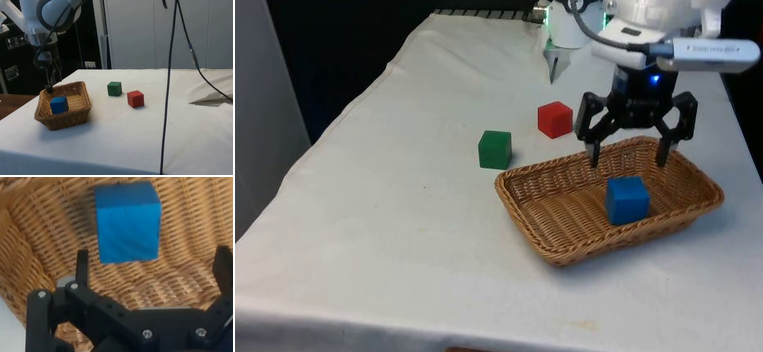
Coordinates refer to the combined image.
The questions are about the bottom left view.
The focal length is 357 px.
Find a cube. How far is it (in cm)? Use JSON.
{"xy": [128, 222], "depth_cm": 27.8}
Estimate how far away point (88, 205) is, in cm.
32.5
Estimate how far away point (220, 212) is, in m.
0.340
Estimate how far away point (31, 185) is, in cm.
28.1
